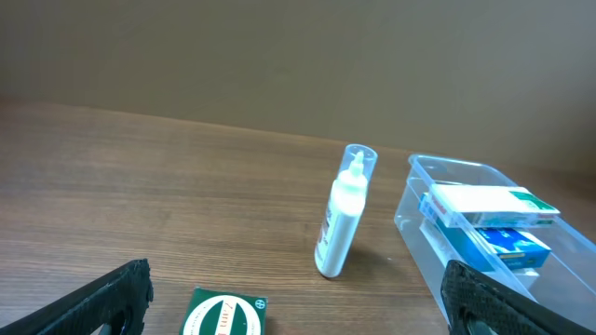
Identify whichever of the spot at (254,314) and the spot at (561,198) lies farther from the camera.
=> The spot at (561,198).
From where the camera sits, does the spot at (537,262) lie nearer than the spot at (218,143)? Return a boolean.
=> True
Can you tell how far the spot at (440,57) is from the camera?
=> 55.9 cm.
